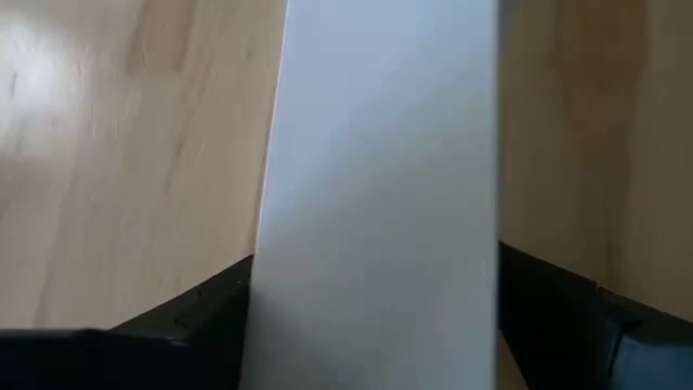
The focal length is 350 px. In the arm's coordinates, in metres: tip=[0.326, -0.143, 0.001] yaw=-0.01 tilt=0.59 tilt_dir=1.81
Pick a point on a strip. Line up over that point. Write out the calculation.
Strip: at (378, 238)
Spot straight below the gripper: (381, 259)
Offset right in the image ≈ 0.002 m
Offset up in the image ≈ 0.003 m
Image right, in the arm's axes = (cos(yaw), sin(yaw)) = (cos(-0.01), sin(-0.01)) = (1.000, -0.010)
Image up, in the arm's axes = (-sin(yaw), cos(yaw)) = (0.010, 1.000)
Move = offset right × image right + offset up × image up = 0.002 × (1.000, -0.010) + 0.003 × (0.010, 1.000) = (0.002, 0.003) m
Target = tip + move = (0.326, -0.143) + (0.002, 0.003) = (0.328, -0.140) m
Length of the move = √(0.002² + 0.003²) = 0.004 m
Lined up before moving (within 0.02 m)? 0.004 < 0.02, so yes
